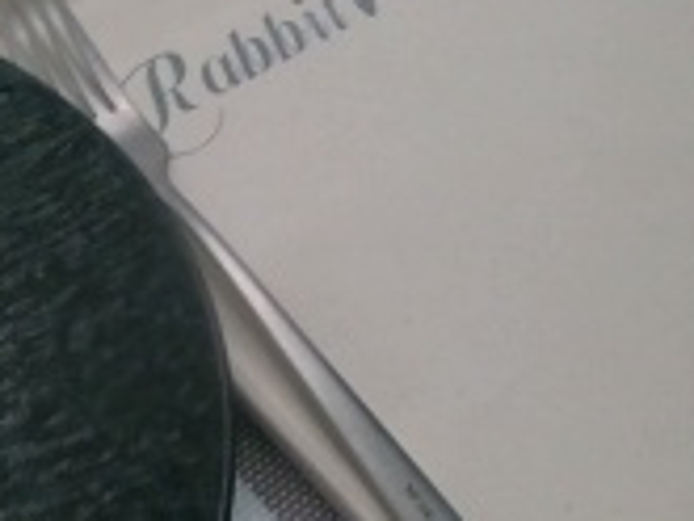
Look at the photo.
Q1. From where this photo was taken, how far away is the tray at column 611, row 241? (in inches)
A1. Around 10.0 inches.

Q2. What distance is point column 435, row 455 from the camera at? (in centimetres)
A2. Around 20.6 centimetres.

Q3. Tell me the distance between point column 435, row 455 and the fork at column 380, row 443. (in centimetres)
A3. Around 1.4 centimetres.

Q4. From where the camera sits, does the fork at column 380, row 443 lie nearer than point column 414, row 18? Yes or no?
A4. Yes.

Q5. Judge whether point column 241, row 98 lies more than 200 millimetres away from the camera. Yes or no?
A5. Yes.

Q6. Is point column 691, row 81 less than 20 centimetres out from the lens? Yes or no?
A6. No.

